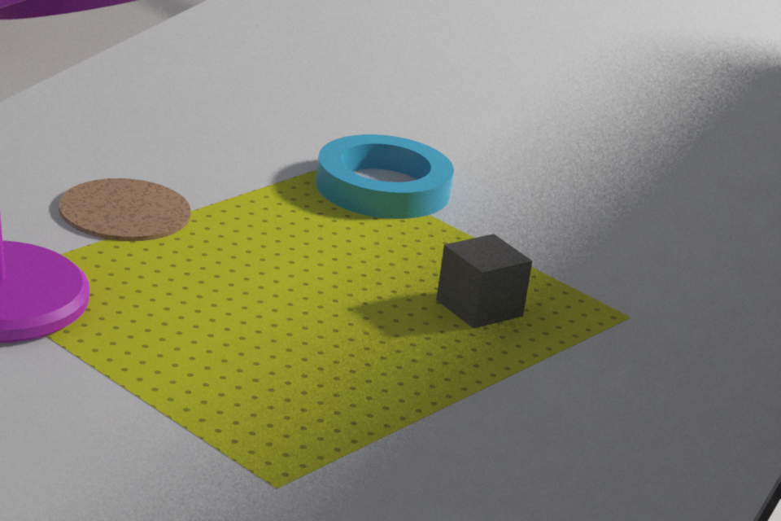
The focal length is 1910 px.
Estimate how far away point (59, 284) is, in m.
1.365
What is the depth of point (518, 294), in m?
1.427
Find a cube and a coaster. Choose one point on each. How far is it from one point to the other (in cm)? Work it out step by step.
Cube: pixel (483, 280), depth ≈ 139.8 cm
Coaster: pixel (124, 209), depth ≈ 151.3 cm
Gap in the image plane ≈ 28.4 cm
Depth gap = 151.3 − 139.8 = 11.5 cm
Total distance = √(gap in the image plane² + depth gap²) = √(28.4² + 11.5²) = 30.6 cm
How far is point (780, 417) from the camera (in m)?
1.353
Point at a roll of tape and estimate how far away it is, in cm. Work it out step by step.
Position in the image: (381, 193)
Edges: (317, 168), (451, 184)
Size in the image = √((451 − 317)² + (184 − 168)²) = 135 px
Actual size ≈ 11.2 cm
Distance from the camera = focal length × actual size / size in the image = 1910 × 11.2 / 135 = 158.5 cm
